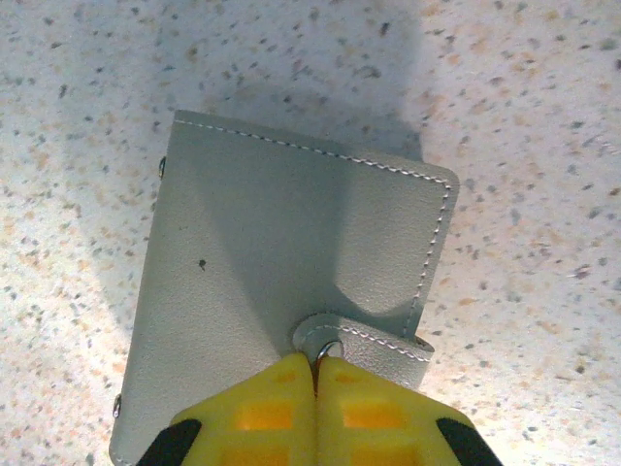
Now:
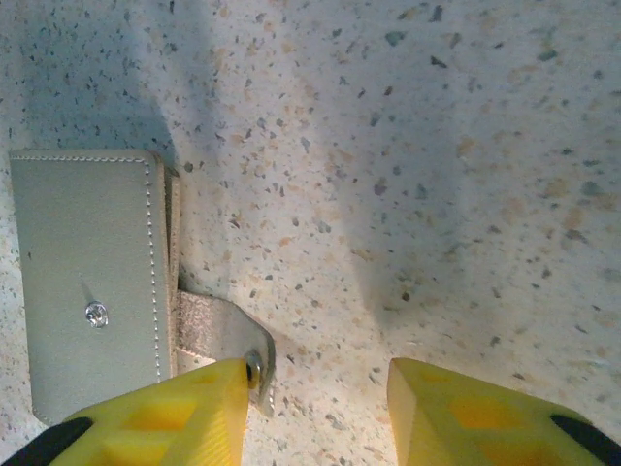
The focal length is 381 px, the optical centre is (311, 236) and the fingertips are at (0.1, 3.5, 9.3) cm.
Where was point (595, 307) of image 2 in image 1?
out of view
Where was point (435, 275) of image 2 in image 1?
[614, 355]
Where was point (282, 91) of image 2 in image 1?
[504, 160]
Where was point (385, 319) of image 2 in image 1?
[554, 386]
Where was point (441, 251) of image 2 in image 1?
out of view
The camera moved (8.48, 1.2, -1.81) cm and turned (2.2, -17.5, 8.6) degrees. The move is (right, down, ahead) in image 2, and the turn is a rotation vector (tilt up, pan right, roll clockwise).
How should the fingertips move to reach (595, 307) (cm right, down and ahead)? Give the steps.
Same point in image 1: out of view, so can't triangulate
Estimated depth ~ 7.7 cm
Right of the camera = (x - centre x) * depth / focal length = (595 - 311) * 7.7 / 381 = 5.7 cm
Down from the camera = (y - centre y) * depth / focal length = (307 - 236) * 7.7 / 381 = 1.4 cm
From the fingertips = (right, down, depth) - fingertips = (5.7, 1.4, 7.7) - (0.1, 3.5, 9.3) = (5.6, -2.1, -1.6) cm
Between the fingers? no
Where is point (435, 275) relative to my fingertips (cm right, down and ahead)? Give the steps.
Same point in image 1: (614, 355)
Lens distortion: small
With the camera's turn undone = (614, 355) rotated by (-2.2, 17.5, -8.6) degrees = (909, 346)
Parallax in x = 909 - 435 = 474 px
Pixels from centre = 909 - 311 = 598 px
Depth = (focal length * move right - pixels from centre * move ahead) / parallax = (381 * 8.48 - 598 * (-1.81)) / 474 = (3230.88 - (-1082.38)) / 474 = 4313.26 / 474 = 9.1 cm
Right of the camera = (x - centre x) * depth / focal length = (435 - 311) * 9.1 / 381 = 3.0 cm
Down from the camera = (y - centre y) * depth / focal length = (275 - 236) * 9.1 / 381 = 0.9 cm
From the fingertips = (right, down, depth) - fingertips = (3.0, 0.9, 9.1) - (0.1, 3.5, 9.3) = (2.9, -2.6, -0.2) cm
Between the fingers? no
